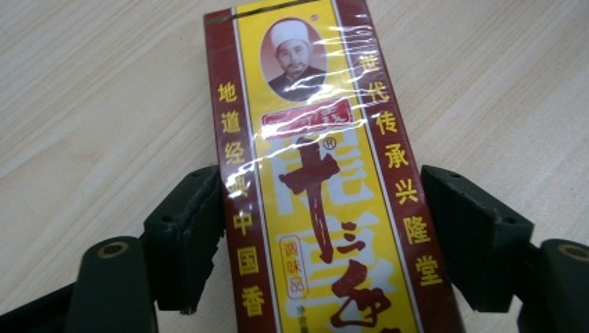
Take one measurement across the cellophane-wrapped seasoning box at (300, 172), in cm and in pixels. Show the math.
Real span ~ 5.3 cm
Edge pixels: (222, 182), (412, 160)
Span in pixels = sqrt((412 - 222)**2 + (182 - 160)**2) = 191 px
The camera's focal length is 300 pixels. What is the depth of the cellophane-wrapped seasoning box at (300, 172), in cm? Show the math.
Distance from the camera = focal length * real span / span in pixels = 300 * 5.3 / 191 = 8.3 cm
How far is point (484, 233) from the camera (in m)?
0.07
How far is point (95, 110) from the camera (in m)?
0.14
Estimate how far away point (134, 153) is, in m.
0.13
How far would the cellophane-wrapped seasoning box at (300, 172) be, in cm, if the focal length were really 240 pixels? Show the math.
Distance from the camera = focal length * real span / span in pixels = 240 * 5.3 / 191 = 6.7 cm
